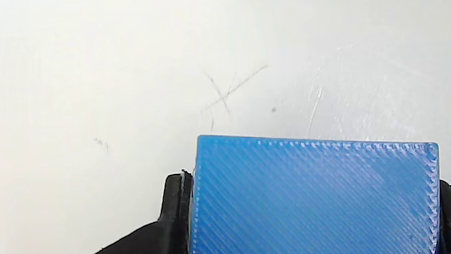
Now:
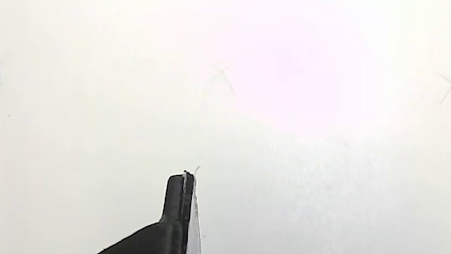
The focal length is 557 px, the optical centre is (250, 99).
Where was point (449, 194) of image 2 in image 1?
out of view
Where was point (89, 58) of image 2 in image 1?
out of view
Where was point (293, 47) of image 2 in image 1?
out of view
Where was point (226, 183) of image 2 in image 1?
out of view
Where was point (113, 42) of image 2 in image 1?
out of view
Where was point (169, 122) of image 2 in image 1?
out of view
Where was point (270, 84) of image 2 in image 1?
out of view
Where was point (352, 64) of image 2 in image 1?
out of view
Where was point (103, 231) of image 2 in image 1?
out of view
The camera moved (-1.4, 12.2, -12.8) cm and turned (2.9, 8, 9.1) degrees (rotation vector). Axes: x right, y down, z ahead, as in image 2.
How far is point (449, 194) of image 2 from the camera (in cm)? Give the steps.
Match in image 1: out of view, so can't triangulate
Estimated depth ≈ 22.2 cm
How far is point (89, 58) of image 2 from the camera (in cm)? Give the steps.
Match in image 1: out of view, so can't triangulate
Estimated depth ≈ 23.6 cm
